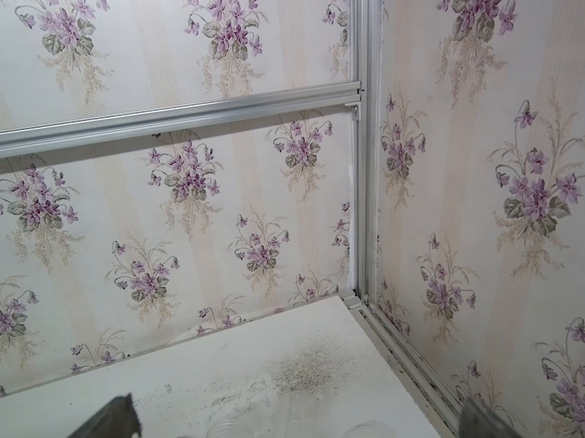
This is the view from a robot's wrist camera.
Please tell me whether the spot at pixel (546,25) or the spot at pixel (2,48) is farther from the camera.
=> spot at pixel (2,48)
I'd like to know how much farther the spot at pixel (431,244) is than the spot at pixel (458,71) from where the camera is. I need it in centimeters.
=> 10.5
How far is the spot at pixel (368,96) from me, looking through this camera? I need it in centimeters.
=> 57.0
